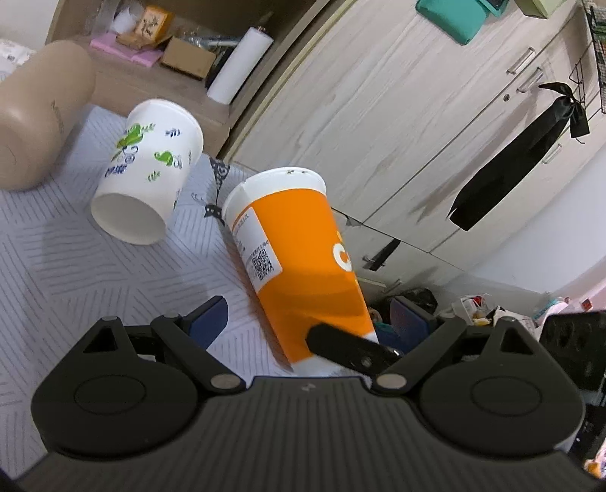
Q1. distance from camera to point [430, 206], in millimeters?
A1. It's 737 millimetres away.

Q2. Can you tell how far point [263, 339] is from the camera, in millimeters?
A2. It's 191 millimetres away.

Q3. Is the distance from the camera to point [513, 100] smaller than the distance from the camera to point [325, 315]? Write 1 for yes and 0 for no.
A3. 0

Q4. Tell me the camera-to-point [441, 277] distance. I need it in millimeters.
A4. 1148 millimetres.

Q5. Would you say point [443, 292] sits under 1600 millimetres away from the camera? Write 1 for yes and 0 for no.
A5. 1

